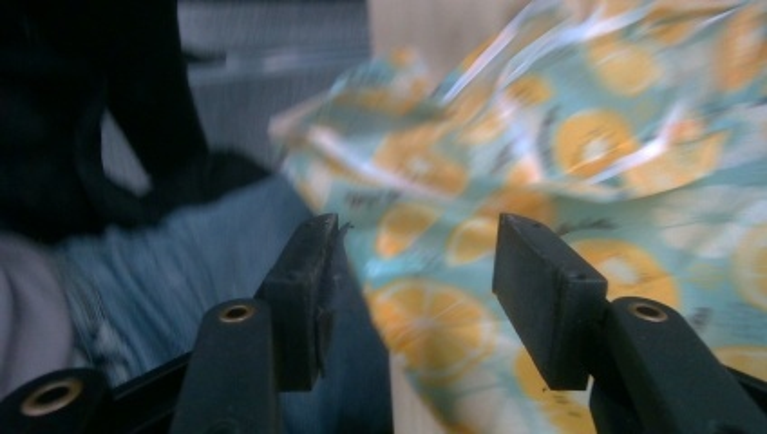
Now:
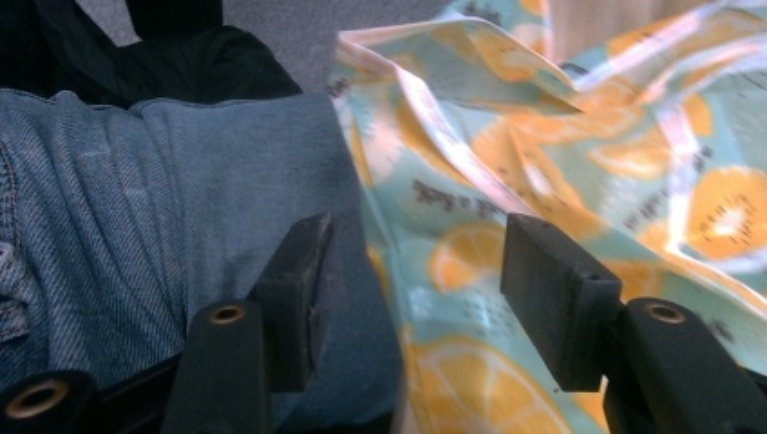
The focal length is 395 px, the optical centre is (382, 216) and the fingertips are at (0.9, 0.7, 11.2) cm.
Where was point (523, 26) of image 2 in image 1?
[401, 73]
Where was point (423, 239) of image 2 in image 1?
[367, 231]
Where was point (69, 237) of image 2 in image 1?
[141, 318]
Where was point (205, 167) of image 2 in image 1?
[219, 245]
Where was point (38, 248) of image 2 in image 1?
[124, 324]
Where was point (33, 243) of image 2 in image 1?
[119, 321]
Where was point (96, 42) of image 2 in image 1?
[125, 194]
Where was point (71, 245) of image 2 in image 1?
[143, 322]
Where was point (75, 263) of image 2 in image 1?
[148, 335]
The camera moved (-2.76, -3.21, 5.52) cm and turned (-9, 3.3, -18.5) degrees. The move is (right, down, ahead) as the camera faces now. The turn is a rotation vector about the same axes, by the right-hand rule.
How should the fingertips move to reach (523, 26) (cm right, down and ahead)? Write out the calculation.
Match in image 1: (401, 73)
Lens distortion: small
Corrected for the turn = (401, 73) rotated by (9, -3.3, 18.5) degrees = (437, 11)
Shift in x = 437 - 523 = -86 px
Pixels from centre = 437 - 382 = 55 px
Depth = (focal length * move right - pixels from centre * move ahead) / shift = (395 * (-2.76) - 55 * 5.52) / (-86) = (-1090.2 - 303.6) / (-86) = -1393.8 / (-86) = 16.2 cm
Right of the camera = (x - centre x) * depth / focal length = (523 - 382) * 16.2 / 395 = 5.8 cm
Down from the camera = (y - centre y) * depth / focal length = (26 - 216) * 16.2 / 395 = -7.8 cm
From the fingertips = (right, down, depth) - fingertips = (5.8, -7.8, 16.2) - (0.9, 0.7, 11.2) = (4.9, -8.5, 5.0) cm
Between the fingers? no
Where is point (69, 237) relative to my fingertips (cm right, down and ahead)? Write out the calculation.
Match in image 1: (141, 318)
Lens distortion: small
Corrected for the turn = (141, 318) rotated by (9, -3.3, 18.5) degrees = (101, 171)
Shift in y = 171 - 237 = -66 px
Pixels from centre = 171 - 216 = -45 px
Depth = (focal length * move down - pixels from centre * move ahead) / shift = (395 * (-3.21) - (-45) * 5.52) / (-66) = (-1267.95 - (-248.4)) / (-66) = -1019.55 / (-66) = 15.4 cm
Right of the camera: about -12.4 cm
Down from the camera: about 0.8 cm
From the fingertips = (right, down, depth) - fingertips = (-12.4, 0.8, 15.4) - (0.9, 0.7, 11.2) = (-13.3, 0.1, 4.2) cm
Between the fingers? no
